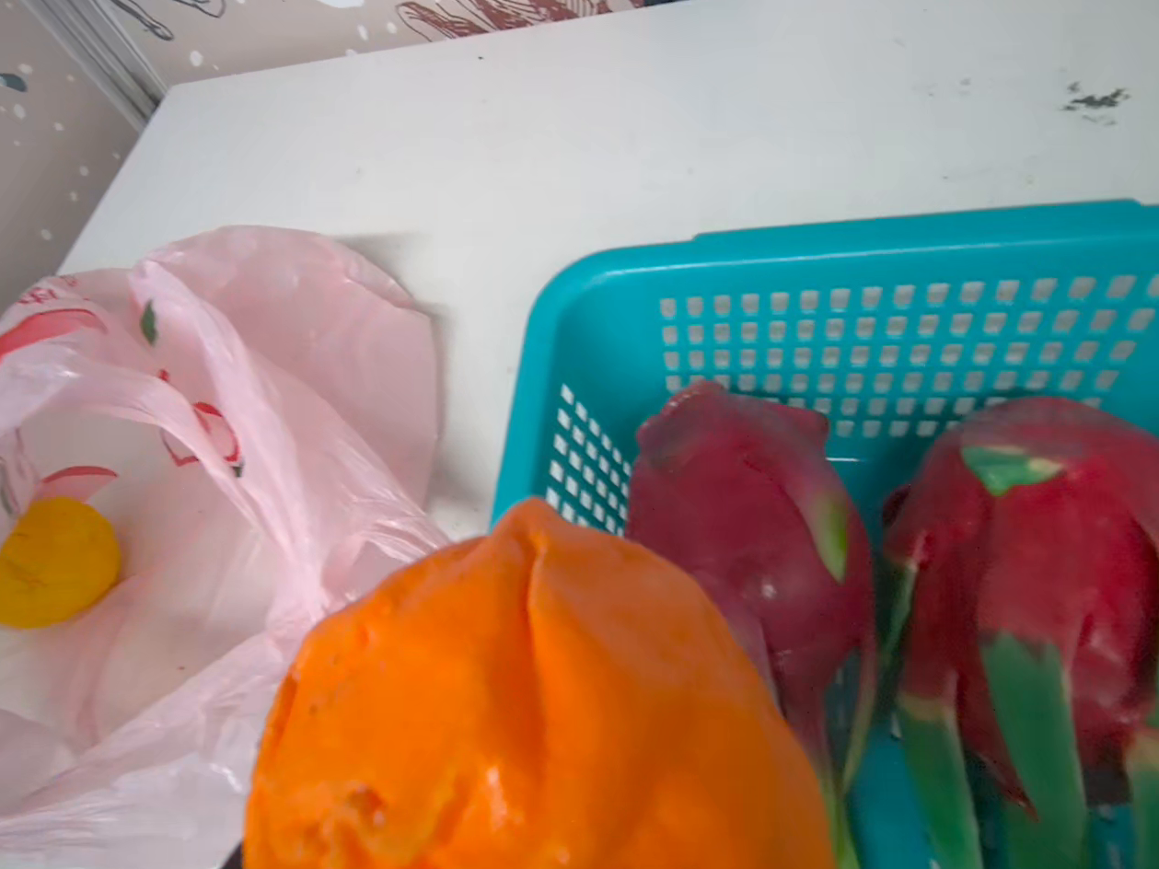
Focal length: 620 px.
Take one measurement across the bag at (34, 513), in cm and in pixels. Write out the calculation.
Physical size ≈ 22.0 cm
Opposite edges: (28, 291), (45, 864)
Size in pixels = √((45 - 28)² + (864 - 291)²) = 573 px
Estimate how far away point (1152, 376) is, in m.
0.22
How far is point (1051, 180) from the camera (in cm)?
32.5
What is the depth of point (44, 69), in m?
0.61
